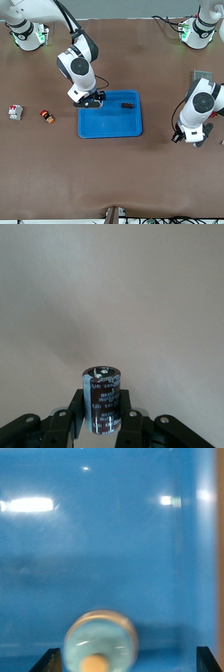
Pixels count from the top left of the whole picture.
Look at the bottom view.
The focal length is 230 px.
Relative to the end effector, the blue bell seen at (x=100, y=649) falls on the left.
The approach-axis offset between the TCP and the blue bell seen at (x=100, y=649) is 19 millimeters.
